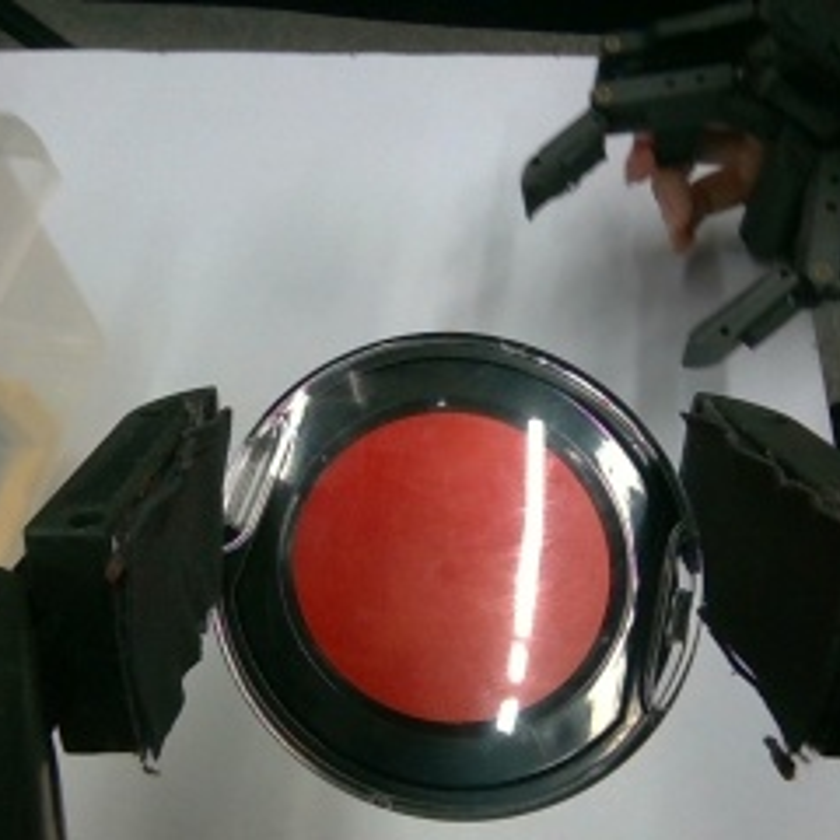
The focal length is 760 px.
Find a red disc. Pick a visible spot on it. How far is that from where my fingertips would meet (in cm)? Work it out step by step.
Where the fingertips would meet: at (450, 464), depth ≈ 11.2 cm
Red disc: at (449, 544), depth ≈ 8.0 cm
Forward = object depth - fingertip depth = 8.0 - 11.2 = -3.2 cm
Right of the fingertips ≈ -0.3 cm
Down from the fingertips ≈ 0.7 cm
Total distance = sqrt(forward^2 + right^2 + down^2) = sqrt((-3.2)^2 + (-0.3)^2 + 0.7^2) = 3.3 cm
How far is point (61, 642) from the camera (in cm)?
6.7
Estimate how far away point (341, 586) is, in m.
0.078
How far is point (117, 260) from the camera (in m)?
0.404
